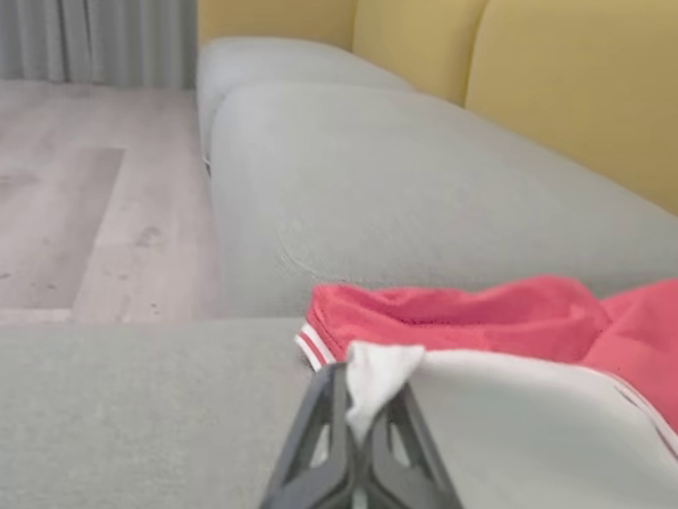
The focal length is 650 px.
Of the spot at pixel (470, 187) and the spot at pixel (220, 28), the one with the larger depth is the spot at pixel (220, 28).
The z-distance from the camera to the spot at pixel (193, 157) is 2.25 m.
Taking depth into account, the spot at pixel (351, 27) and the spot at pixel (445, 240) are 2.28 m apart.
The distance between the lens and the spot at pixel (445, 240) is 0.63 m.
